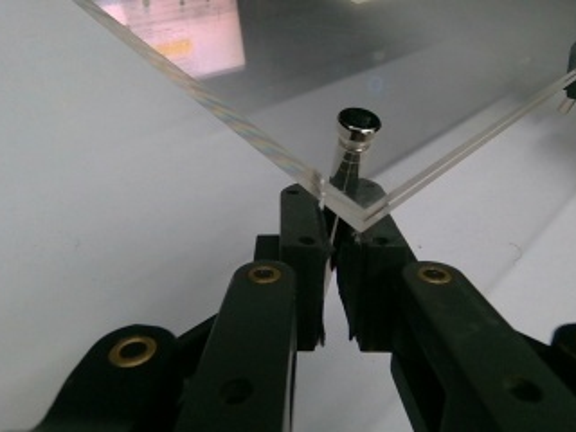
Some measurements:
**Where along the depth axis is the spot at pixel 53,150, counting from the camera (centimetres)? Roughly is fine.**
15 cm.

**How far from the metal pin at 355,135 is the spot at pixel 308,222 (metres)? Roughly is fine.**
0.02 m.

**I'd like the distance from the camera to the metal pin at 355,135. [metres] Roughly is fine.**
0.09 m.

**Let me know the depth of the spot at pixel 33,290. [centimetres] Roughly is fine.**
12 cm.

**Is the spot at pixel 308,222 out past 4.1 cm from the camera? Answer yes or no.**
Yes.

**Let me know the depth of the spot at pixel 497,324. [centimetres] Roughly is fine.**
6 cm.

